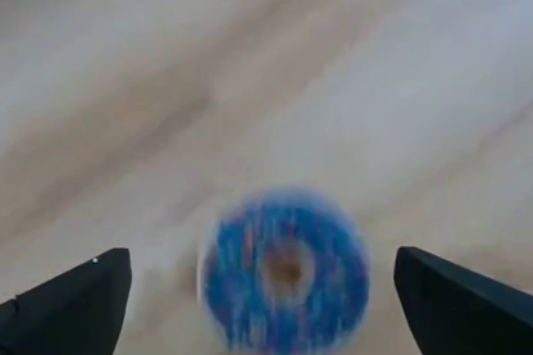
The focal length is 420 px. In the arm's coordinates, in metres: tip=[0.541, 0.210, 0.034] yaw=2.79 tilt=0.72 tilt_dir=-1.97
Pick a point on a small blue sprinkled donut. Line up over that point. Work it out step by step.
Small blue sprinkled donut: pixel (285, 273)
Spot straight below the gripper: (266, 269)
Offset right in the image ≈ 0.002 m
Offset up in the image ≈ -0.003 m
Image right, in the arm's axes = (cos(yaw), sin(yaw)) = (cos(2.79), sin(2.79)) = (-0.939, 0.344)
Image up, in the arm's axes = (-sin(yaw), cos(yaw)) = (-0.344, -0.939)
Move = offset right × image right + offset up × image up = 0.002 × (-0.939, 0.344) + (-0.003) × (-0.344, -0.939) = (-0.001, 0.004) m
Goal = tip + move = (0.541, 0.210) + (-0.001, 0.004) = (0.540, 0.214) m
Distance to move = √((-0.001)² + 0.004²) = 0.004 m
Already lined up (within 0.02 m)? 0.004 < 0.02, so yes
